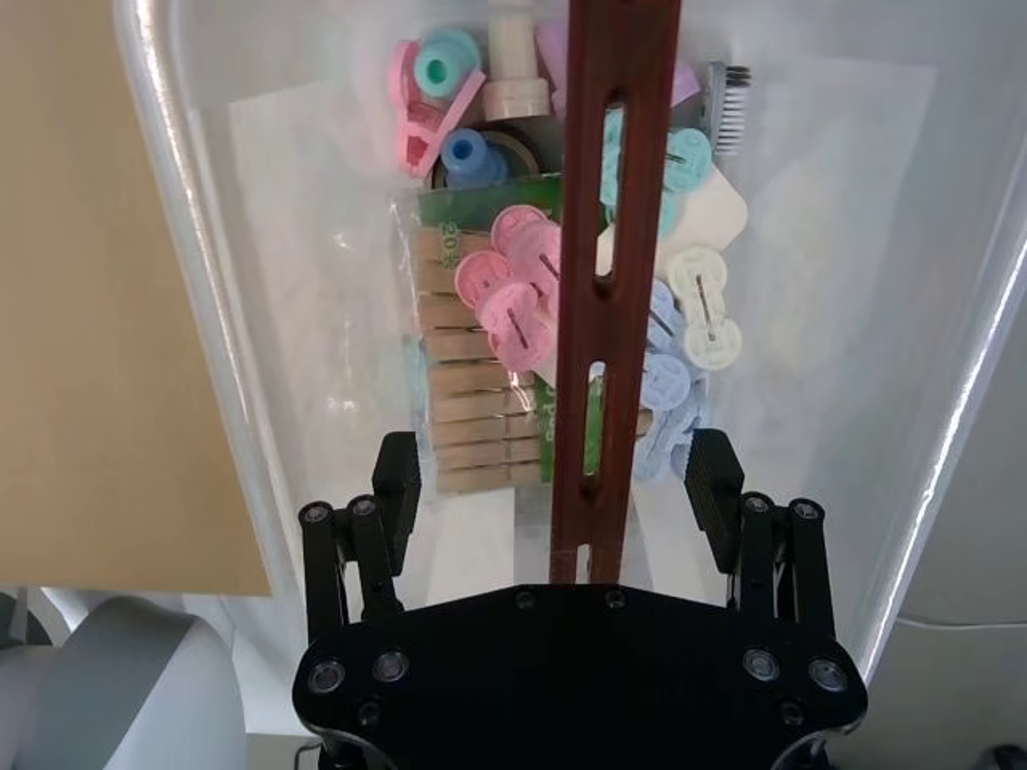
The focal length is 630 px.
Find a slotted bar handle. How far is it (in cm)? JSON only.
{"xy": [621, 48], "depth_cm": 10.4}
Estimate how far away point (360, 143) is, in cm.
26.7
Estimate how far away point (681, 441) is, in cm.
31.0
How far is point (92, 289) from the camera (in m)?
0.361
